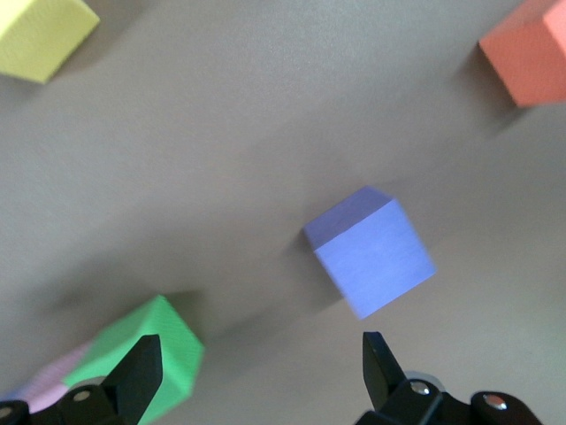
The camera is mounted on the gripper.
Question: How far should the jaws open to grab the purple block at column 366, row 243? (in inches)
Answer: Measured across, the purple block at column 366, row 243 comes to 2.4 in.

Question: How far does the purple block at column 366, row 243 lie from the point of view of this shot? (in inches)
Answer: The purple block at column 366, row 243 lies at roughly 8.5 in from the camera.

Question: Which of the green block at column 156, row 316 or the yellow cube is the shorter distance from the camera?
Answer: Of the green block at column 156, row 316 and the yellow cube, the one in front from the camera's view is the yellow cube.

